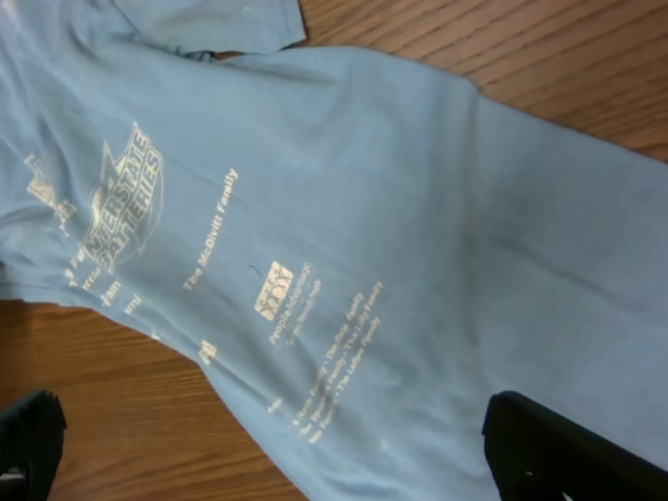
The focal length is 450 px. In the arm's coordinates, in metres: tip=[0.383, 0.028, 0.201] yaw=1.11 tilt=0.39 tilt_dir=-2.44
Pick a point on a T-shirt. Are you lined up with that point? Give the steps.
T-shirt: at (402, 252)
Spot straight below the gripper: (393, 218)
Error right in the picture: about 0.007 m
Error up in the picture: about -0.021 m
Picture right, in the arm's axes = (cos(yaw), sin(yaw)) = (cos(1.11), sin(1.11)) = (0.445, 0.896)
Picture up, in the arm's axes = (-sin(yaw), cos(yaw)) = (-0.896, 0.445)
Move = error right * picture right + error up * picture up = 0.007 * (0.445, 0.896) + (-0.021) * (-0.896, 0.445) = (0.022, -0.003) m
Goal = tip + move = (0.383, 0.028) + (0.022, -0.003) = (0.405, 0.025) m
Length of the move = sqrt(0.022^2 + (-0.003)^2) = 0.022 m
Lined up (within 0.02 m)? 0.022 >= 0.02, so no
